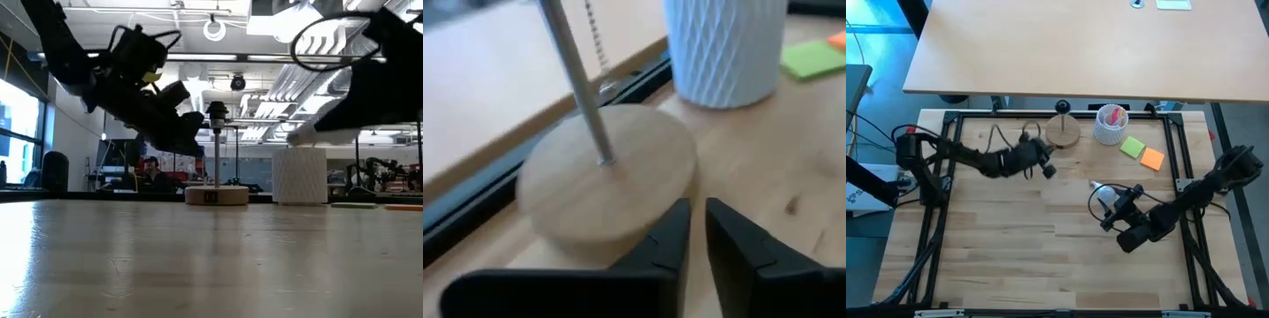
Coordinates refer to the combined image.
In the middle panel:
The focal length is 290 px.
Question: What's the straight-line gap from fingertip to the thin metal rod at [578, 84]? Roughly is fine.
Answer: 11 centimetres.

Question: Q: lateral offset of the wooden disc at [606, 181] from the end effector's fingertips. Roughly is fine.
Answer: Left 6 centimetres.

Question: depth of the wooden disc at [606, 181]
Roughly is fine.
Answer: 21 centimetres.

